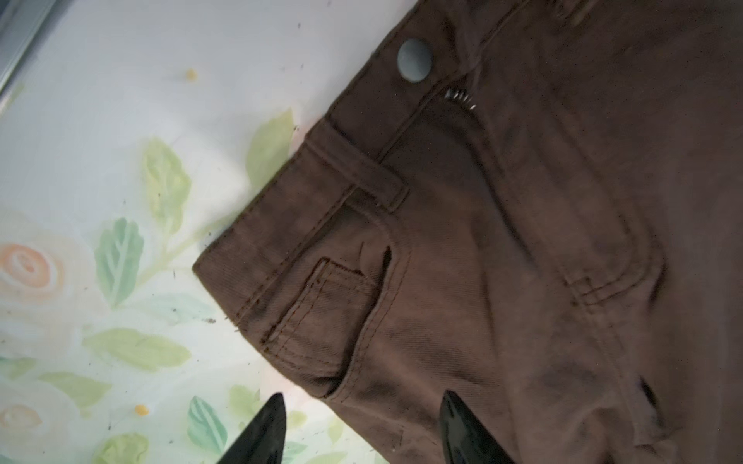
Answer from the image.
Q1. Vertically in the frame, which direction is the dark-brown fabric trousers at (501, 252) from the button at (414, 55): down or up?
A1. Down

Q2. width of the button at (414, 55) less than 31 millimetres?
A2. Yes

